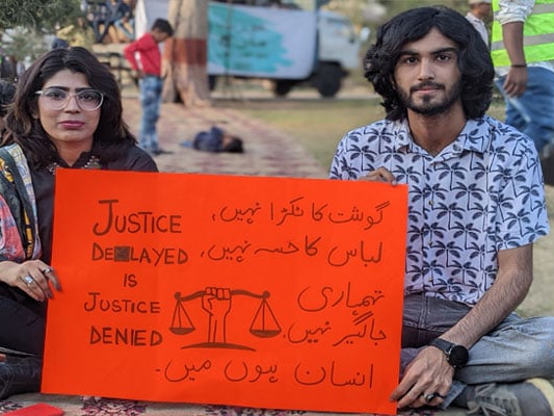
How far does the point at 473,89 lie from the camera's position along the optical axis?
2.54 m

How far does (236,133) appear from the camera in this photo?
10.2 m

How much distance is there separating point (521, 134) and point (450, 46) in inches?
12.5

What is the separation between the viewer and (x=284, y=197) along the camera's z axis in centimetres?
242

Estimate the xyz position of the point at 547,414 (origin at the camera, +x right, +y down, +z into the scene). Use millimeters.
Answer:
(678, 518, 2331)

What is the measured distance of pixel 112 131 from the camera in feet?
8.67

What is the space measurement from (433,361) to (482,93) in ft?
2.49

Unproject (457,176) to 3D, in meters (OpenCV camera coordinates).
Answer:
(0.50, -0.09, 2.56)

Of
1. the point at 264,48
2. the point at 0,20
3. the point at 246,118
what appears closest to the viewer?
the point at 0,20

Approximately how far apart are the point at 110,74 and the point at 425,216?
978mm

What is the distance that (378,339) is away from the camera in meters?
2.37

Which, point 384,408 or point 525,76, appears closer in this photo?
point 384,408

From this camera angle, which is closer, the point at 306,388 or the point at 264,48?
the point at 306,388

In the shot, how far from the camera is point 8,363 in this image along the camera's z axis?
2406 mm

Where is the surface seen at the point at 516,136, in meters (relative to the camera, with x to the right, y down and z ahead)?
(0.65, -0.19, 2.53)

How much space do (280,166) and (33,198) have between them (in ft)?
17.3

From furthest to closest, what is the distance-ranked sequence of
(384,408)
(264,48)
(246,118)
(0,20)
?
(264,48) → (246,118) → (0,20) → (384,408)

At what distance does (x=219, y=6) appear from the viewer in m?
13.6

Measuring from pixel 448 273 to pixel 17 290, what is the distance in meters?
1.19

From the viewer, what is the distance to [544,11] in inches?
146

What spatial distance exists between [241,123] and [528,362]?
8.97 metres

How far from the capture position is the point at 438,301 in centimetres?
260

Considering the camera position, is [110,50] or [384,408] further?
[110,50]
